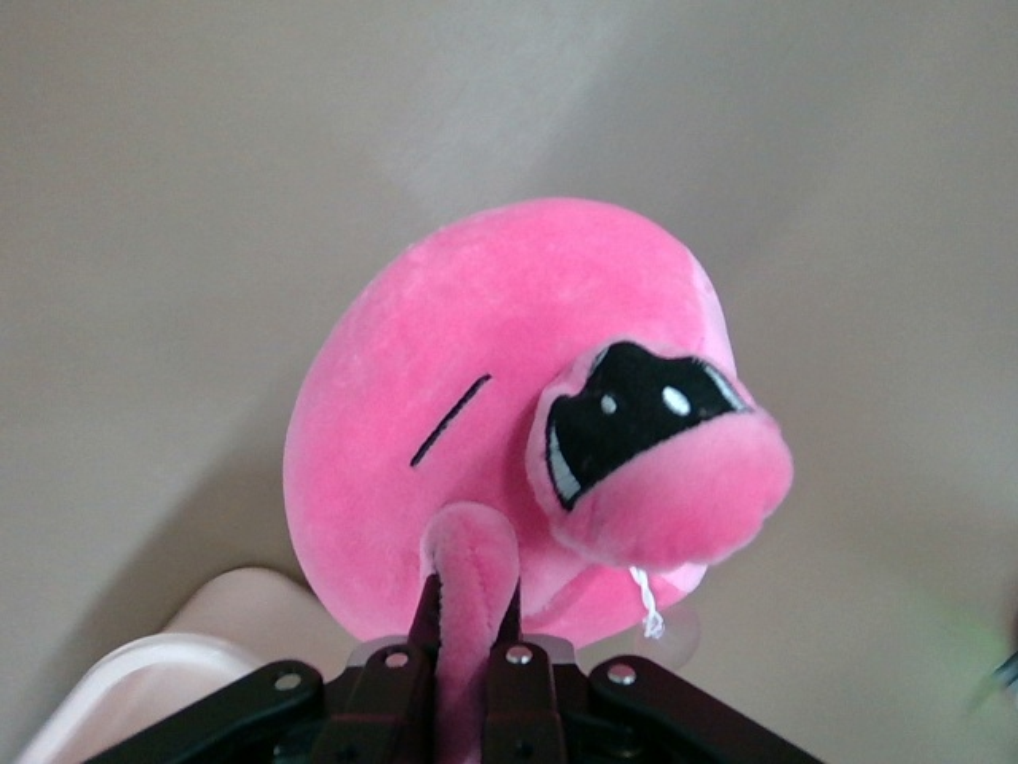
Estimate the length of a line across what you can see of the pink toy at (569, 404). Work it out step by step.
Actual size ~ 16.4 cm
Opposite edges: (322, 597), (713, 292)
Size in pixels = sqrt((713 - 322)**2 + (597 - 292)**2) = 496 px
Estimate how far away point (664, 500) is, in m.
0.132
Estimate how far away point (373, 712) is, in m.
0.096
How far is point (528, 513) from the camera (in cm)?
16.2
